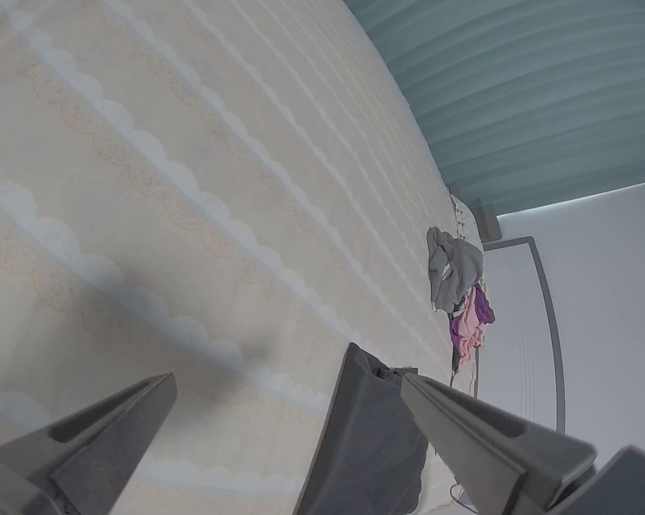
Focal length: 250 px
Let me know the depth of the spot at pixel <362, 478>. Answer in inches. Roughly 8.1 inches.
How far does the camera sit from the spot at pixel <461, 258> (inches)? Roughly 22.9 inches.
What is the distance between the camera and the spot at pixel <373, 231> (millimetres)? Roughly 346 millimetres.
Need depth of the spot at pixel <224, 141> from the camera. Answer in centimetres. Roughly 16.9 centimetres.
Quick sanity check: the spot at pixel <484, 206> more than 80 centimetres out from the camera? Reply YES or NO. YES.
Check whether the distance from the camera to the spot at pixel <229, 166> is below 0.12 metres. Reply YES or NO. NO.
